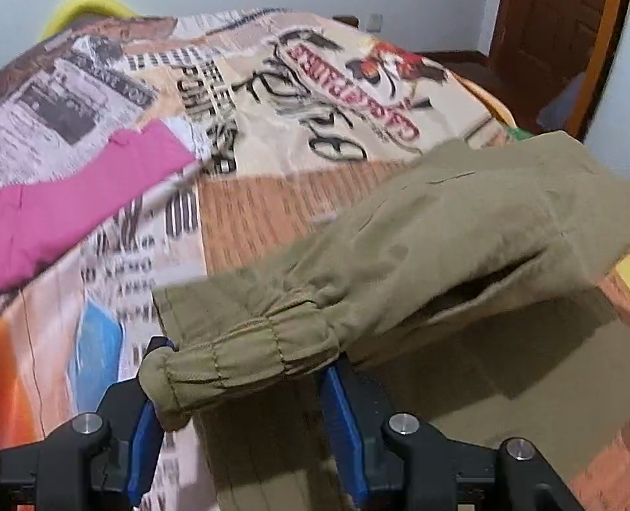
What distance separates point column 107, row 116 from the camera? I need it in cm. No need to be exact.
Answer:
51cm, roughly.
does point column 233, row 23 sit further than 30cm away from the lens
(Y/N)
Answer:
Y
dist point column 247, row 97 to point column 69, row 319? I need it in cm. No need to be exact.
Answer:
Just about 39cm.
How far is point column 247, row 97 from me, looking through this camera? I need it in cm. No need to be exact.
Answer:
Its depth is about 53cm.
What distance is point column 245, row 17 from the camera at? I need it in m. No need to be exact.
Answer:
Roughly 0.65m from the viewpoint.
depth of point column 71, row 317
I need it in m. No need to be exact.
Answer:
I'd estimate 0.27m.
